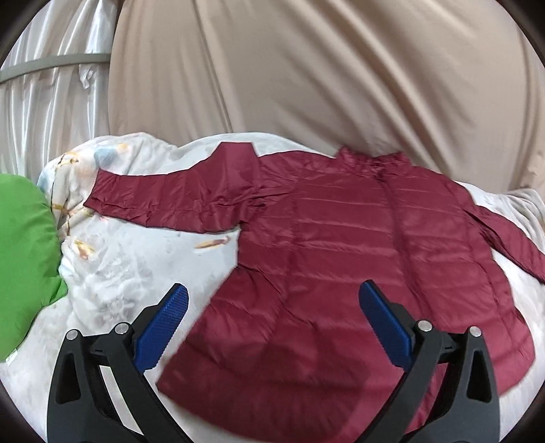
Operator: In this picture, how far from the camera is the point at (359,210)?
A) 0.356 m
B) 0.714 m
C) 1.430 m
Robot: A
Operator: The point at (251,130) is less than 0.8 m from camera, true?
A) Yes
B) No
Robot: A
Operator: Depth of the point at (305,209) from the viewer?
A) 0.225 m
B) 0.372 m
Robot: B
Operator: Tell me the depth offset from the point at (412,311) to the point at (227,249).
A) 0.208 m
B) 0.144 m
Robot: B
